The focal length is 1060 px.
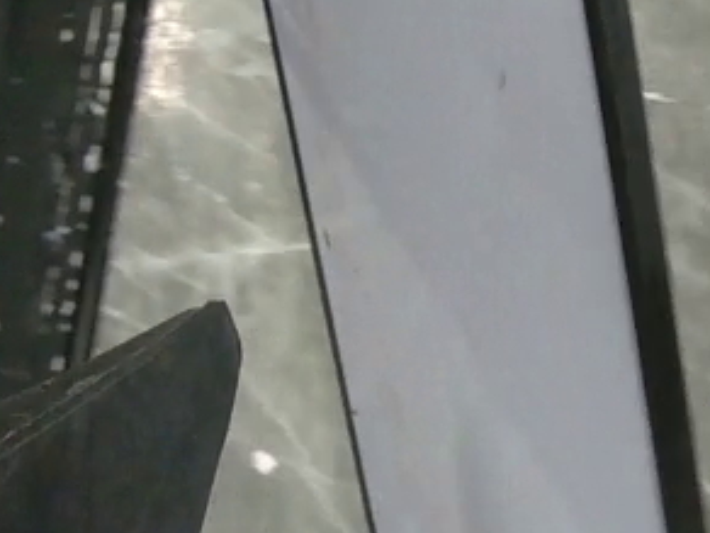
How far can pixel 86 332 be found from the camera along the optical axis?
1.501 ft

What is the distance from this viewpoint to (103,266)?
0.457 meters

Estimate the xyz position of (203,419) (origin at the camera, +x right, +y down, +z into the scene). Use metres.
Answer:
(-0.019, 0.020, 0.149)

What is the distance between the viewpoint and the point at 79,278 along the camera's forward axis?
1.499 ft

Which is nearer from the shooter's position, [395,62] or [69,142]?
[395,62]

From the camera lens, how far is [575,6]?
145 millimetres

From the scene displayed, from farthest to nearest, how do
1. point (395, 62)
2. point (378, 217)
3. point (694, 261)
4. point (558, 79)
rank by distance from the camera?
point (694, 261) > point (378, 217) > point (395, 62) > point (558, 79)

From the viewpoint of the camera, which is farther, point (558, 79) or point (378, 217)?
point (378, 217)

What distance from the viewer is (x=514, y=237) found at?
18.9 centimetres

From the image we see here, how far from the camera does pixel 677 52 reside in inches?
16.94

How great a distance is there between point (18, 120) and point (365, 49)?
0.241 m

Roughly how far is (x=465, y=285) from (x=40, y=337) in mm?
277

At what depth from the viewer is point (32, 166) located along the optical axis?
1.500 feet

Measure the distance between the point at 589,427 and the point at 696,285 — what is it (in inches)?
10.88

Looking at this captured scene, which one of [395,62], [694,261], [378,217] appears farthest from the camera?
[694,261]

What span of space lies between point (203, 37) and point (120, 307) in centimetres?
11.4

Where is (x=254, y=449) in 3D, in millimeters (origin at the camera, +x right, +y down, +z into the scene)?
(-38, 74, 452)

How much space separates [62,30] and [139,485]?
0.359 m

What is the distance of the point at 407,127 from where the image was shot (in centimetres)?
24.0

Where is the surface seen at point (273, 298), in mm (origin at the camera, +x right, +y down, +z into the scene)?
(-31, 12, 450)

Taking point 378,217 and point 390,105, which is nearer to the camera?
point 390,105

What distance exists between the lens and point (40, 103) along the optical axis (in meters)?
0.457
